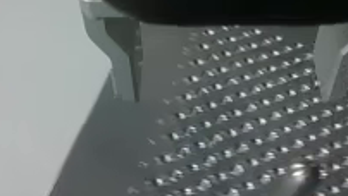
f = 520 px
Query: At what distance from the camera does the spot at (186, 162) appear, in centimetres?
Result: Approximately 36.6 centimetres.
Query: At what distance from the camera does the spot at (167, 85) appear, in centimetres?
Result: Approximately 40.7 centimetres.
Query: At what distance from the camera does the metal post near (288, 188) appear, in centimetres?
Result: Approximately 19.3 centimetres.
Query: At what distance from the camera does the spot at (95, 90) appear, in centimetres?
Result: Approximately 39.4 centimetres.
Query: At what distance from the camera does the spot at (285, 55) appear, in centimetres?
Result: Approximately 45.3 centimetres.
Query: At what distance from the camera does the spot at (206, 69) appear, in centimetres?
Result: Approximately 42.5 centimetres.
